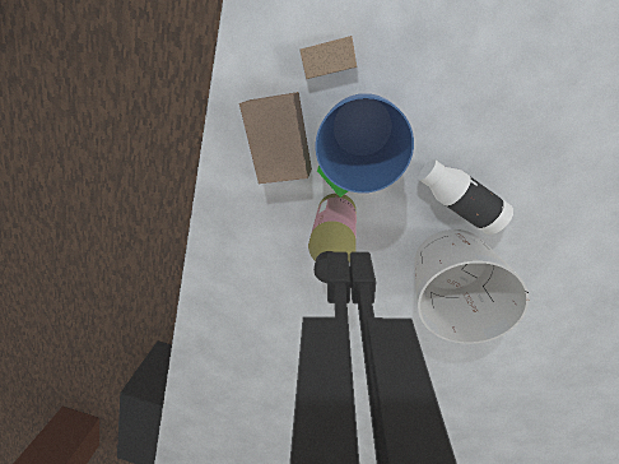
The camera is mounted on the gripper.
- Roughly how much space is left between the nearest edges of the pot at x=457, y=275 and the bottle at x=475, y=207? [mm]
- 12 millimeters.
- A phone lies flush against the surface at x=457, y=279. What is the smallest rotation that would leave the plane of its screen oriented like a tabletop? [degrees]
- 1°.
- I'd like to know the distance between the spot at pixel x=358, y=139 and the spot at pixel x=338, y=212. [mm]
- 94 millimeters.
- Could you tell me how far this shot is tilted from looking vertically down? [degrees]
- 30°.
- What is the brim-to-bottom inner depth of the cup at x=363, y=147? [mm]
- 100 millimeters.
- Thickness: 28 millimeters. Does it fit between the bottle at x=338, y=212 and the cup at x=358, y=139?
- Yes.
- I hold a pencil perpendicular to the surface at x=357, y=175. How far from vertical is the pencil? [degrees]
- 86°.
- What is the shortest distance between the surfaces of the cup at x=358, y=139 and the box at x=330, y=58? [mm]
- 29 millimeters.
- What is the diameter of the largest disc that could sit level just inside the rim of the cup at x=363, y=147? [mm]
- 87 millimeters.
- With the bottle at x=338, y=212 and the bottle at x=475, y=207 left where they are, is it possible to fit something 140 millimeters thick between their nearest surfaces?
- No.
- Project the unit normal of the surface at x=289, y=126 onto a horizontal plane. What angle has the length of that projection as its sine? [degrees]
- 0°.
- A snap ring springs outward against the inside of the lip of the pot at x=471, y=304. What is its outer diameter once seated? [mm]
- 115 millimeters.
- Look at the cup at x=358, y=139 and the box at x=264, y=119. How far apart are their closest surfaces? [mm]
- 29 millimeters.
